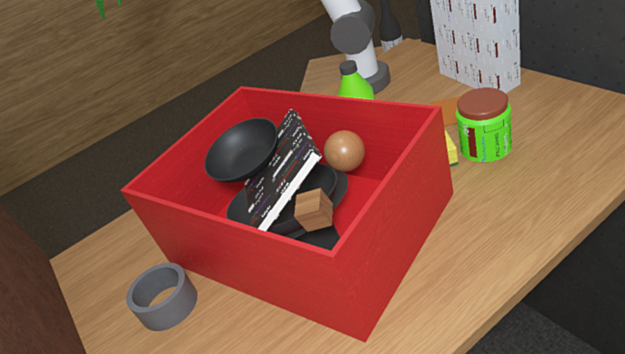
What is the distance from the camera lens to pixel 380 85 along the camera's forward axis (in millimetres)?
1130

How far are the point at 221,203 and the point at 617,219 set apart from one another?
88.7cm

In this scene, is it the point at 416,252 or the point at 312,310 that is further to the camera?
the point at 416,252

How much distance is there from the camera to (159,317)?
757mm

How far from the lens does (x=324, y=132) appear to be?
0.899 metres

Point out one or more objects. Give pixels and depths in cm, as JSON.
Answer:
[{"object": "ball", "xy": [344, 151], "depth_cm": 79.1}, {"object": "book", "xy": [281, 172], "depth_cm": 73.4}, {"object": "box", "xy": [477, 28], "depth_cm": 94.8}]

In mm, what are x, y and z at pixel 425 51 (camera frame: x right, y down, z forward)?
(273, -303, 1228)

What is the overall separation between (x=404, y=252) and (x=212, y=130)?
0.412 meters

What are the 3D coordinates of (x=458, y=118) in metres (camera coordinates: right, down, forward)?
(0.242, -0.097, 0.842)

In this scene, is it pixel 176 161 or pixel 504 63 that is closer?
pixel 176 161

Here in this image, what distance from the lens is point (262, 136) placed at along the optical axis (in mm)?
849

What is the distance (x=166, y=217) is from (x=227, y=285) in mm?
145

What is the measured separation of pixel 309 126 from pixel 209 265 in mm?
299

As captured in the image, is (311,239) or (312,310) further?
(311,239)

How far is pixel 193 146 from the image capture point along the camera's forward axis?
0.883 meters

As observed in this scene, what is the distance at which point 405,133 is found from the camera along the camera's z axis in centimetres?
79.1

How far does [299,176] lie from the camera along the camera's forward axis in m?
0.682

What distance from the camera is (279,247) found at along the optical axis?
618 mm
